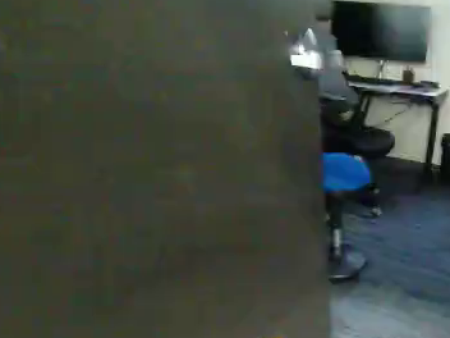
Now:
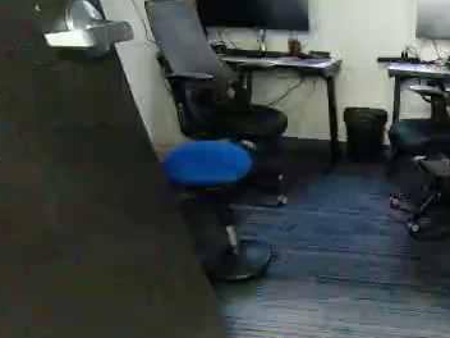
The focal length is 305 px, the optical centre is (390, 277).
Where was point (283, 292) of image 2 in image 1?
[375, 298]
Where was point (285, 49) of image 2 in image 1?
[399, 78]
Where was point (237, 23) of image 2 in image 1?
[360, 53]
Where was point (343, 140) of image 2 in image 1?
[437, 163]
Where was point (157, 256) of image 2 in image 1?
[310, 249]
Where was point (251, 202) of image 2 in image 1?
[351, 211]
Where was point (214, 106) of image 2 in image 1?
[332, 124]
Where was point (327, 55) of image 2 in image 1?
[436, 85]
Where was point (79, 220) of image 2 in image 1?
[281, 210]
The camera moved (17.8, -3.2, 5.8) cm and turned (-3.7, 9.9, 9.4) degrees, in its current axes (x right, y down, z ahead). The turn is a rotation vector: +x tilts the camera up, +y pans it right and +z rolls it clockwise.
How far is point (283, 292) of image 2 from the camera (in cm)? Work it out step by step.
Same point in image 1: (375, 298)
Lens distortion: small
Without the rotation = (375, 298) rotated by (3.7, -9.9, -9.4) degrees = (324, 285)
Disparity in x = 324 - 283 = 41 px
Pixels from centre = 324 - 390 = -66 px
Depth = (focal length * move right - pixels from centre * move ahead) / disparity = (305 * 17.8 - (-66) * 5.8) / 41 = (5429 - (-382.8)) / 41 = 5811.8 / 41 = 141.8 cm
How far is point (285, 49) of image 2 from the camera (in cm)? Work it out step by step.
Same point in image 1: (399, 78)
Lens distortion: small
Without the rotation = (399, 78) rotated by (3.7, -9.9, -9.4) degrees = (309, 50)
Disparity in x = 309 - 285 = 24 px
Pixels from centre = 309 - 390 = -81 px
Depth = (focal length * move right - pixels from centre * move ahead) / disparity = (305 * 17.8 - (-81) * 5.8) / 24 = (5429 - (-469.8)) / 24 = 5898.8 / 24 = 245.8 cm
